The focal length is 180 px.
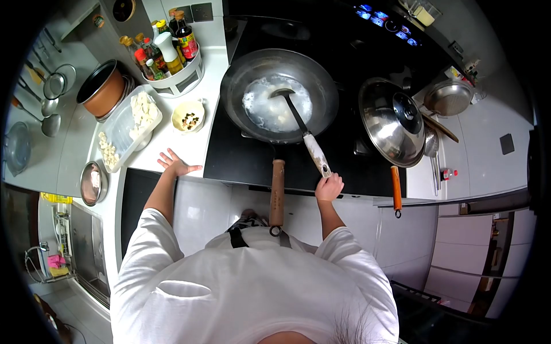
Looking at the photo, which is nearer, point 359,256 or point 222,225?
point 359,256

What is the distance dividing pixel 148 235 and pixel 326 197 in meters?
0.533

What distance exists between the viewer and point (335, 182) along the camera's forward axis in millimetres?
591

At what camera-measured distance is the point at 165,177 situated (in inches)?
17.17

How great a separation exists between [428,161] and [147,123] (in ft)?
4.397

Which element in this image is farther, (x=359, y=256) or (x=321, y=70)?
(x=321, y=70)

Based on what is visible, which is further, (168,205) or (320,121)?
(320,121)

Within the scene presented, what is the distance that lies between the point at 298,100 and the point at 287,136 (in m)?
0.167

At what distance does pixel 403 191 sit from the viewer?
0.673 meters

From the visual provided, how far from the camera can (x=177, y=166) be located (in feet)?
1.653

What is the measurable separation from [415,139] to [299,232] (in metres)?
1.101

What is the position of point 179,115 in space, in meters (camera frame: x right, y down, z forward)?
(-0.360, -0.213, 0.592)

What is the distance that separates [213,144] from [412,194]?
36.93 inches

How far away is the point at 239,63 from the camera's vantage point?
495 mm

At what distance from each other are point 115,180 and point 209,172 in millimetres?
445

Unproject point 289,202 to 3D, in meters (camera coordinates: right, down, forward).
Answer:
(0.137, 0.257, 1.393)

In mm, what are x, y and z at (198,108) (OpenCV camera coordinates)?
(-286, -241, 609)

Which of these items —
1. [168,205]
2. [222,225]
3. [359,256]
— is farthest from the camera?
[222,225]

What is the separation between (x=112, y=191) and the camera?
0.513m

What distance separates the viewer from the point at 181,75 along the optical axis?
1.730ft

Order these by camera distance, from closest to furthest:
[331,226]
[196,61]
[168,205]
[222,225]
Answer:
[168,205] → [331,226] → [196,61] → [222,225]

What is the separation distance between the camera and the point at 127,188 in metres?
0.601

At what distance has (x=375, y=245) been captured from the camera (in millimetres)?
1366
